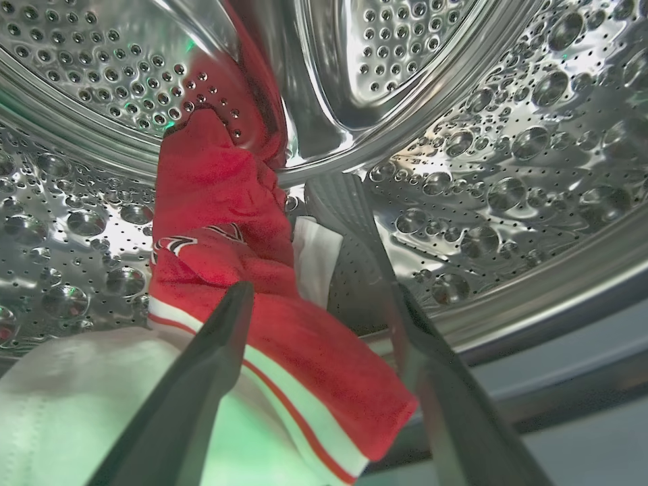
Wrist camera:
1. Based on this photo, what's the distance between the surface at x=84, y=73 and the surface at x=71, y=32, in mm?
Best guess: 31 millimetres.
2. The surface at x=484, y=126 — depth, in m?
Somewhere near 0.265 metres.
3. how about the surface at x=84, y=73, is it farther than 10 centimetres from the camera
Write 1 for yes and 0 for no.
1
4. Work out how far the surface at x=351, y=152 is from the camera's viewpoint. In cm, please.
Estimated at 33.7 centimetres.
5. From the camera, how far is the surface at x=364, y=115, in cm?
About 32.0 centimetres from the camera.
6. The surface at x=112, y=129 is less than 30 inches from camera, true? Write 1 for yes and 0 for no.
1
